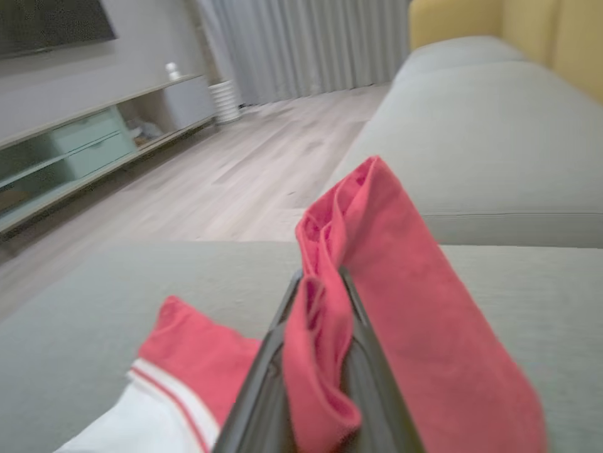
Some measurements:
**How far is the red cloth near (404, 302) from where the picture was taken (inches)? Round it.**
approximately 5 inches

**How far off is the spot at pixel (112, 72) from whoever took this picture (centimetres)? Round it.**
approximately 237 centimetres

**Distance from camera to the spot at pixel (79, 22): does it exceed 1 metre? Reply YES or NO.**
YES

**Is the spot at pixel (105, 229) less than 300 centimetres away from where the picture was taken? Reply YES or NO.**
YES

